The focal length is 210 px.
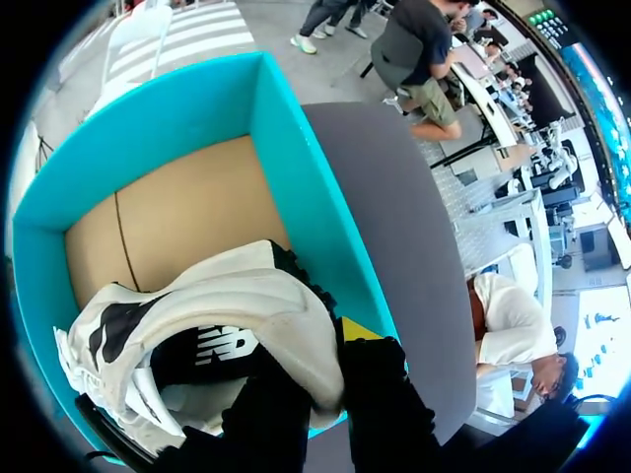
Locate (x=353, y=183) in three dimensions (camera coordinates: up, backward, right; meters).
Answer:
(0.088, -0.301, 0.036)

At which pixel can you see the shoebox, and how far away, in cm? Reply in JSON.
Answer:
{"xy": [287, 168], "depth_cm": 16.7}

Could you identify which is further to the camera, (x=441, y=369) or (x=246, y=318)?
(x=441, y=369)

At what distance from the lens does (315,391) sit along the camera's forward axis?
6.2cm

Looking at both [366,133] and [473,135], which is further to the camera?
[473,135]

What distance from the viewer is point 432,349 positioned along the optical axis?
32.7 centimetres

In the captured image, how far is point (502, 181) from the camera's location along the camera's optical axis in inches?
87.67

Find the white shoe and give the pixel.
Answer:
(228, 326)

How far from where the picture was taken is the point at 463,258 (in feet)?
5.161

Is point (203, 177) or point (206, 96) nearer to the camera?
point (206, 96)

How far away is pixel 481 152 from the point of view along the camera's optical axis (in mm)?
1292

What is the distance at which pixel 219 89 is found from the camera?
132 mm

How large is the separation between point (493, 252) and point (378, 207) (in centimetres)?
239.5

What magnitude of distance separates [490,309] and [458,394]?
500 millimetres

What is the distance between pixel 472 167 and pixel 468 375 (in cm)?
177.5

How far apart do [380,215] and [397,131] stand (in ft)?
0.634

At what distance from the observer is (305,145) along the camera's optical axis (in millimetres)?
126

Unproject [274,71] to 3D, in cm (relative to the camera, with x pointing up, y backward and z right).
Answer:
(13.6, -12.0, -4.3)

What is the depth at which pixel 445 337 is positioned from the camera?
34.4cm
